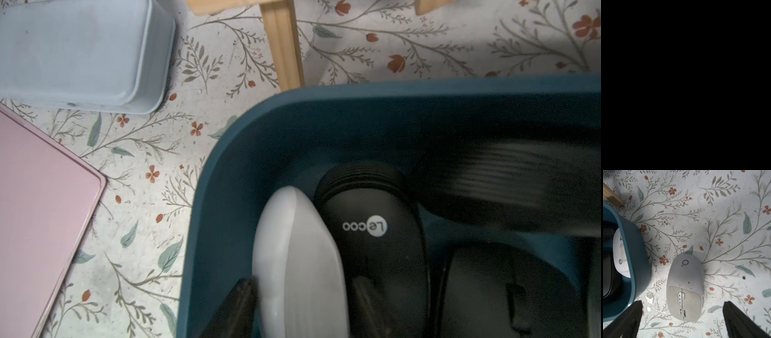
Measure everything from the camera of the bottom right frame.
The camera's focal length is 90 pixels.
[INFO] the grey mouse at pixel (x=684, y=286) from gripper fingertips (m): 0.05
